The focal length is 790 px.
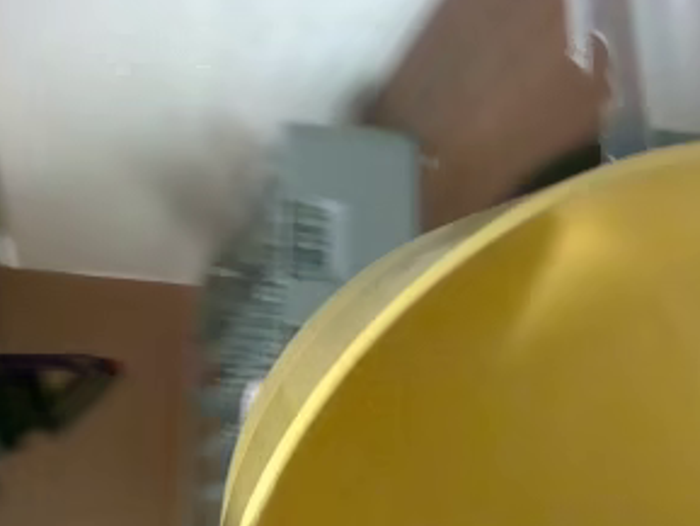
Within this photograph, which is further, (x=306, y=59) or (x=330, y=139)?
(x=306, y=59)

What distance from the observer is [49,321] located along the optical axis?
1142 millimetres

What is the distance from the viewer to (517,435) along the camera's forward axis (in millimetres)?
145

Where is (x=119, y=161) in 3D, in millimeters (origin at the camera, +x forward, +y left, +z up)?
(847, 254, 113)

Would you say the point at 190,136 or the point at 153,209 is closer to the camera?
the point at 190,136

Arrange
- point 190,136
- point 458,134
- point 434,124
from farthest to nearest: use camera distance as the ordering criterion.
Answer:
point 190,136 > point 434,124 > point 458,134

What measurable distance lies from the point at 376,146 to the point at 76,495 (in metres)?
0.75

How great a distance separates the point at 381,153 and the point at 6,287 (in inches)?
29.98

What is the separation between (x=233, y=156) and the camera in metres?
0.85

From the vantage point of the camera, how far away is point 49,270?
3.843ft

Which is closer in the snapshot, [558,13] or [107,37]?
[558,13]

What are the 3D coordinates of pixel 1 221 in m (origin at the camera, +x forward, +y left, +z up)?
(0.999, 0.466, 0.057)

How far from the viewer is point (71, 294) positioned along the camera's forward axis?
1.17 m

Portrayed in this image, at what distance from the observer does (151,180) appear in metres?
0.90

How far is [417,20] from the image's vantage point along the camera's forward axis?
64.5 cm

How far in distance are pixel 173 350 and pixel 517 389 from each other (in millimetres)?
1104

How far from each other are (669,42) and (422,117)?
1.249ft

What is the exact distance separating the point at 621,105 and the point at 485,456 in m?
0.12

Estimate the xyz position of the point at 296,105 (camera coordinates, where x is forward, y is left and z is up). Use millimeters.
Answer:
(755, 53, 148)

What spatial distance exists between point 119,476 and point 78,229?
37.0cm

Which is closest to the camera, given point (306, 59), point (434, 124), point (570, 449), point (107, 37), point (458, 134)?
point (570, 449)

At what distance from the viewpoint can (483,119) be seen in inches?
20.65

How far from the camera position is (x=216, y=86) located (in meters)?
0.72
